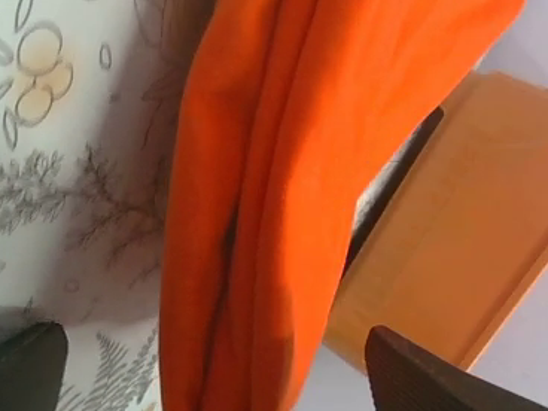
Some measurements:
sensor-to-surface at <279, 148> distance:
11.5 cm
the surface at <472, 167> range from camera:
59.2 cm
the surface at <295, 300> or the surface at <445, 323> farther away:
the surface at <445, 323>
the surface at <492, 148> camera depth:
58.5 cm
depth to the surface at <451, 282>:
59.7 cm
